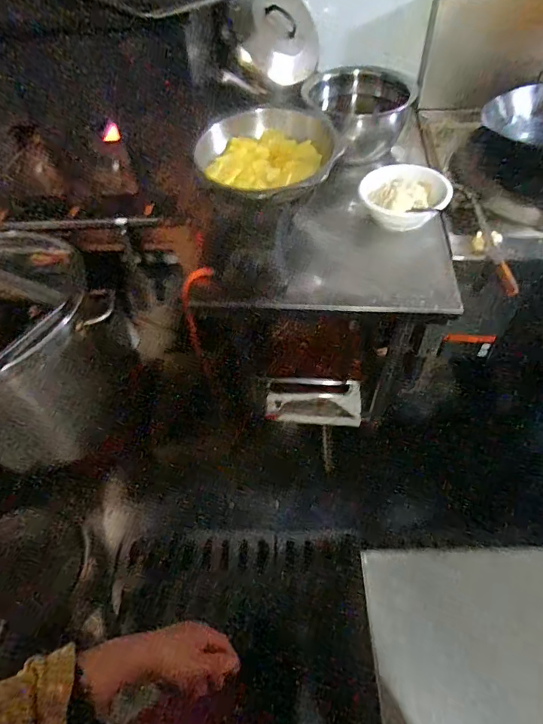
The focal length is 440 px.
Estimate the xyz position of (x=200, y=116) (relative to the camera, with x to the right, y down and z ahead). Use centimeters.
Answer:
(-17.0, -58.8, 105.0)

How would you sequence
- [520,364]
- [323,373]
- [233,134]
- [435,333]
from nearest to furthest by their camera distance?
[233,134]
[520,364]
[435,333]
[323,373]

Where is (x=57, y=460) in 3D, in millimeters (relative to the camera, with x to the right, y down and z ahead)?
(-660, 305, 1353)

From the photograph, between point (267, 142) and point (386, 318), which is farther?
point (386, 318)

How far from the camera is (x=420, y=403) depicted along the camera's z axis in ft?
4.54

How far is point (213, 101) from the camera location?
3.613 ft

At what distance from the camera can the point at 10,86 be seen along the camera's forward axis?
3.424 ft

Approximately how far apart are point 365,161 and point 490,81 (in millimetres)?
539

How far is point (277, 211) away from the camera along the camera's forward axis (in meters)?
0.98

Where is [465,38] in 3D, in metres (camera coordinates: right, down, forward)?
(0.595, -0.992, 1.346)

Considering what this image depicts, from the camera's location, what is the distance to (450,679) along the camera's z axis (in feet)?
1.78

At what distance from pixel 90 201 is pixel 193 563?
1.14m

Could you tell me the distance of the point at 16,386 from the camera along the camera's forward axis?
3.853 feet

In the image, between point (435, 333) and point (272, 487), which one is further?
point (272, 487)

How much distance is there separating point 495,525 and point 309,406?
2.100ft

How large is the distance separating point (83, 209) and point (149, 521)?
0.98 metres

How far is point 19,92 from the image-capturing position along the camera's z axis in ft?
3.45

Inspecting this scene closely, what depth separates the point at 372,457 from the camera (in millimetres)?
1451

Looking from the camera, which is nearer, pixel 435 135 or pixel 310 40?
pixel 310 40

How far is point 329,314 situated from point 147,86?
793 millimetres

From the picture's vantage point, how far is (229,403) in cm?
153.7

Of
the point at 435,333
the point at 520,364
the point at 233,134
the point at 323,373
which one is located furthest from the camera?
the point at 323,373

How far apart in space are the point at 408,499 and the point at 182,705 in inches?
40.76
